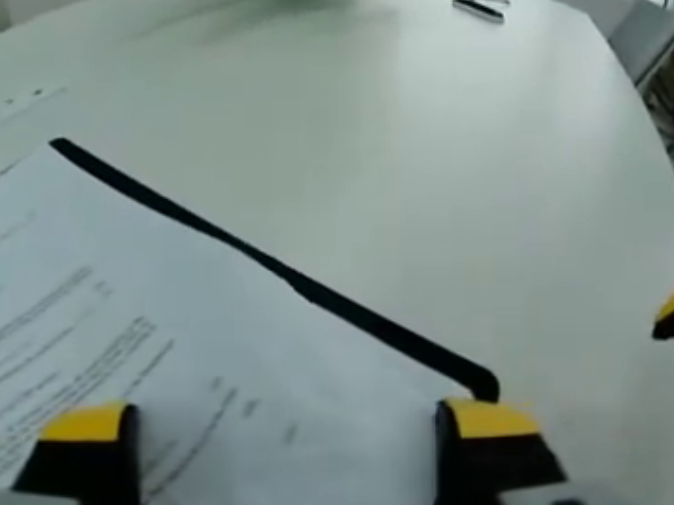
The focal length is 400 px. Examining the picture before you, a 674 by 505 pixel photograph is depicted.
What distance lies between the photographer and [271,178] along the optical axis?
220 mm

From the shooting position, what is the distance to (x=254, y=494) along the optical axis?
0.327 ft

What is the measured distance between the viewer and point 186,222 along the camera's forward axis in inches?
7.45

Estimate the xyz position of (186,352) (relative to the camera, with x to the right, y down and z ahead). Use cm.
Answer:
(-5.2, 3.6, 13.1)

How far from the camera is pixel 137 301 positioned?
0.473 ft

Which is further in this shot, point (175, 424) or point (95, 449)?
point (175, 424)

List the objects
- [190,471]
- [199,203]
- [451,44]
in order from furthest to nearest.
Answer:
1. [451,44]
2. [199,203]
3. [190,471]

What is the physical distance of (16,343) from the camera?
12.1 centimetres

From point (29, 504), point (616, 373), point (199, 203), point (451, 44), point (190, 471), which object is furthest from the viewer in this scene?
point (451, 44)

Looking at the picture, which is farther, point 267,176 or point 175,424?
point 267,176

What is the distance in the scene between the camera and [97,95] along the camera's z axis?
0.291 m

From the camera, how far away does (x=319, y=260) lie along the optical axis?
0.597 feet

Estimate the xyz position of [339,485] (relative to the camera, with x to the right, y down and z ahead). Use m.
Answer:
(0.003, 0.068, 0.103)

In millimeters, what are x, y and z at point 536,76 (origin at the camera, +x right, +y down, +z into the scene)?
(246, -203, 403)

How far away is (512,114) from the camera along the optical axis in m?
0.314

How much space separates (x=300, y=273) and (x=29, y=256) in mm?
134

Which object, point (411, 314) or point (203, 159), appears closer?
point (411, 314)

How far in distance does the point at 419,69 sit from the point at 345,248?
26.3cm

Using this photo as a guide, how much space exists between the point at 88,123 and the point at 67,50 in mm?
278

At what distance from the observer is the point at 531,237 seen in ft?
0.674

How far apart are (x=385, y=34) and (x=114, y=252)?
422 mm

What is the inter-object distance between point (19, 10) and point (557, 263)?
9.248 ft

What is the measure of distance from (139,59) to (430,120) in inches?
12.14
